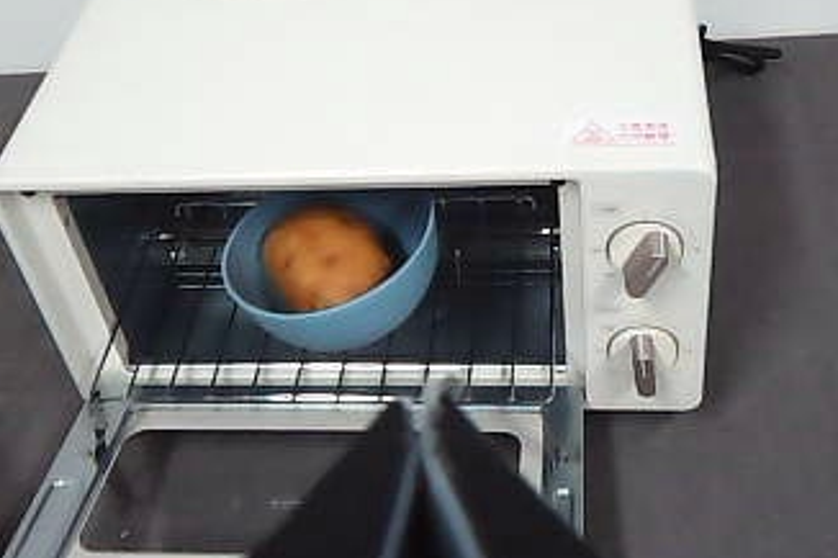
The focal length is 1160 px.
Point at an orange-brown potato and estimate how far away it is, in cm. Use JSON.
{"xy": [330, 253], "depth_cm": 60.2}
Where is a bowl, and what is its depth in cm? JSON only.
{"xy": [335, 338], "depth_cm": 62.4}
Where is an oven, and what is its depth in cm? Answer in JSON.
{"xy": [381, 52], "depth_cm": 62.2}
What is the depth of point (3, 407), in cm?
72.5
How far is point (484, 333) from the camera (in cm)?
68.9
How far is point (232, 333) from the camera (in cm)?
68.1
